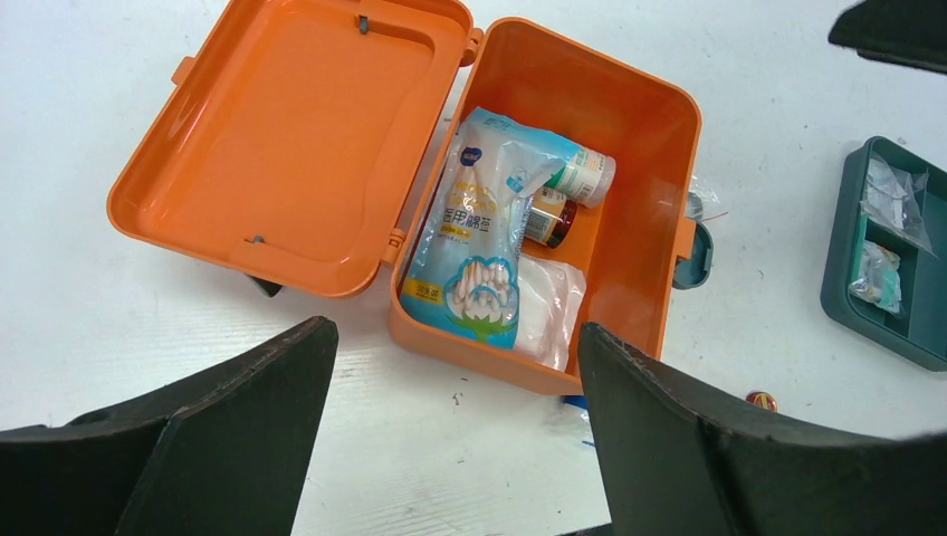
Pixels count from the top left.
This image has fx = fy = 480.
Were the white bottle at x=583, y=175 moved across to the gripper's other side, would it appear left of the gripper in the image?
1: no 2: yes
2
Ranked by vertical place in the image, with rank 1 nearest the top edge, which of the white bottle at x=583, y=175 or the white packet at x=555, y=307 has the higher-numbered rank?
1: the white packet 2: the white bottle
1
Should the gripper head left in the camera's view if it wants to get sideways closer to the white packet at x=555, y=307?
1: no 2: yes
1
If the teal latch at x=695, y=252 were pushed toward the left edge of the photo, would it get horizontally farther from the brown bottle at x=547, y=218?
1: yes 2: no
2
